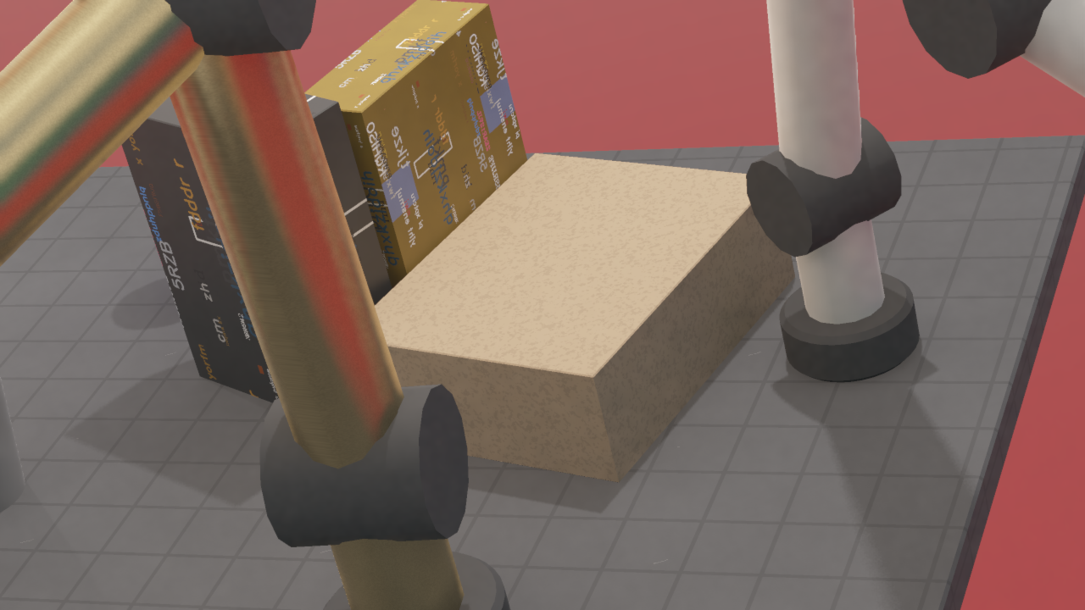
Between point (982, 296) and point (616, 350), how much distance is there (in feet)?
0.88

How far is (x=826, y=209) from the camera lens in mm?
1561

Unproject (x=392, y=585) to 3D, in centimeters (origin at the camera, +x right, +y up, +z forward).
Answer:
(-8.3, -15.5, 141.8)

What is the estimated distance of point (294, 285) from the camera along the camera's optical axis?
4.292ft

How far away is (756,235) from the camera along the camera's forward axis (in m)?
1.70

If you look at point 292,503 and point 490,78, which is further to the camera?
point 490,78

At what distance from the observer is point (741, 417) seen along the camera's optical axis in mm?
1618

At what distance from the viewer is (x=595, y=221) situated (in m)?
1.71

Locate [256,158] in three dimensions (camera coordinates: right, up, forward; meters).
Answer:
(-0.140, 0.072, 1.265)

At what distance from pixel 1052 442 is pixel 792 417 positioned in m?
1.39

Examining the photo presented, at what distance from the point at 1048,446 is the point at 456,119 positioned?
1375 mm

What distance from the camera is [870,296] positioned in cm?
161.6

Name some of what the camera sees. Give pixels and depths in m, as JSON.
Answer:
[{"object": "box", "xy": [584, 307], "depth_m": 1.615}]

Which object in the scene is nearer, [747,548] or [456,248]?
[747,548]

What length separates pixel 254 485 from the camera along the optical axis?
1672 mm

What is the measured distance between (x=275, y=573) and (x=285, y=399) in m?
0.25

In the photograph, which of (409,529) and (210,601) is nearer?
(409,529)

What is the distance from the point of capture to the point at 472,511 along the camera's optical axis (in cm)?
159.3
